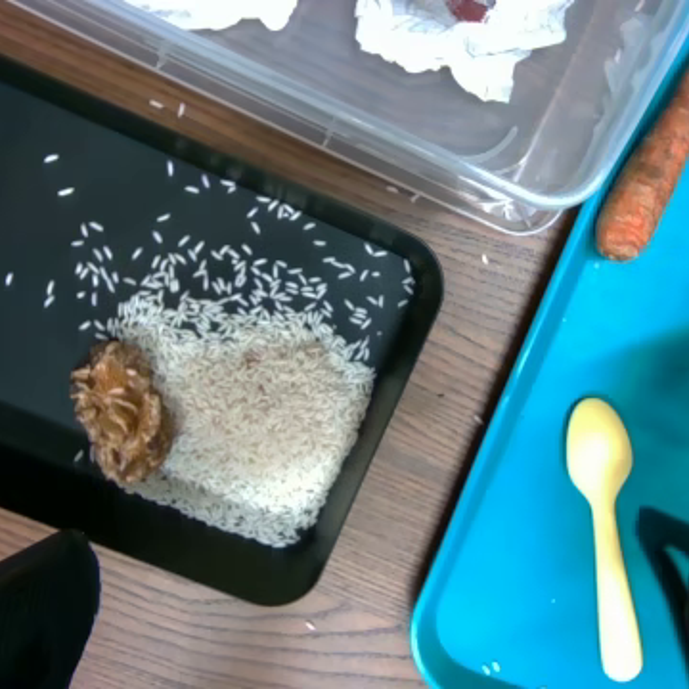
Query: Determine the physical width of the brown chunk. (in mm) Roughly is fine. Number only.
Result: 38
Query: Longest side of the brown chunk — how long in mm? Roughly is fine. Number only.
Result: 66
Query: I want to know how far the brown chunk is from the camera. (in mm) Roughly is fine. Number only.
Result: 293
